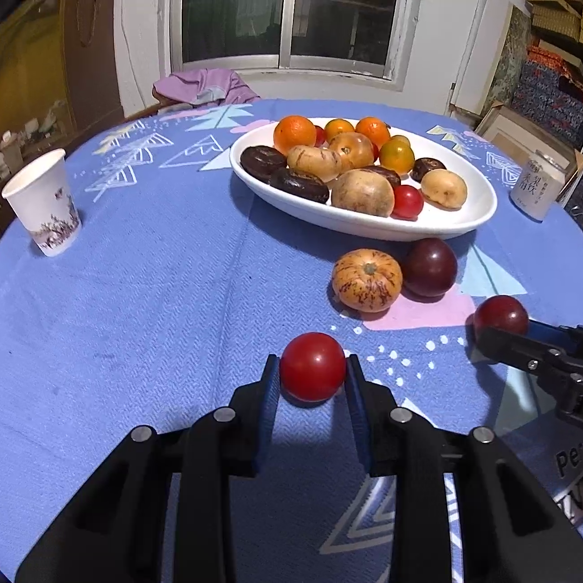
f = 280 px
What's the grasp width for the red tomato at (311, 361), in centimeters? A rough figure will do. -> Roughly 3 centimeters
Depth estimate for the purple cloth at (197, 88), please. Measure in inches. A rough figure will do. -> Roughly 29 inches
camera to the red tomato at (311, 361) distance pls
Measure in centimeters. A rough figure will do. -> Roughly 11 centimeters
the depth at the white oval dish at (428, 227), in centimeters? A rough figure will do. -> Roughly 15 centimeters
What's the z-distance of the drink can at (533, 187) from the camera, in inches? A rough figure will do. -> Roughly 10 inches
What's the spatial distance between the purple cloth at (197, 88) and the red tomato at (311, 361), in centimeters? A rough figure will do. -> Roughly 110 centimeters
